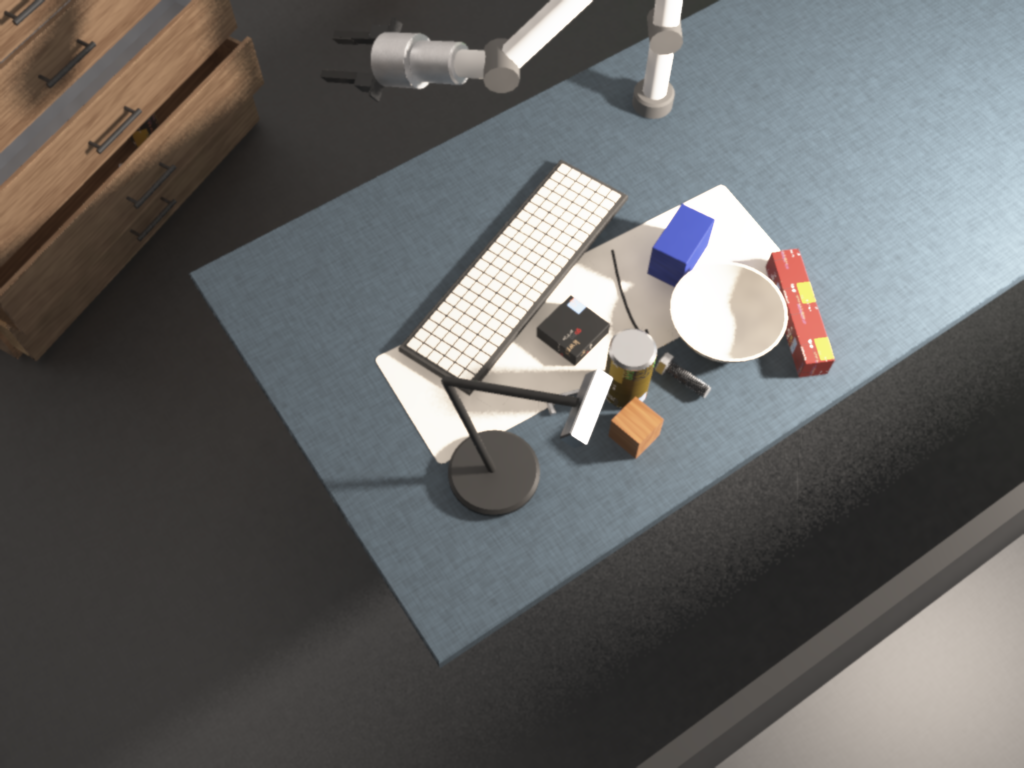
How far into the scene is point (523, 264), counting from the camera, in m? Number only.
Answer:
1.65
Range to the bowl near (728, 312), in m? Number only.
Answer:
1.62
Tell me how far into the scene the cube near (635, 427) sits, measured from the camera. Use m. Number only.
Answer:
1.48
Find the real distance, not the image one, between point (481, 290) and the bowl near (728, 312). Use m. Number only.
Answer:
0.38
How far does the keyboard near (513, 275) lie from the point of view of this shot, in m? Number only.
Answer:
1.64
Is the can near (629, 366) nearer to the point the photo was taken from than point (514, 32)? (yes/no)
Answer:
Yes
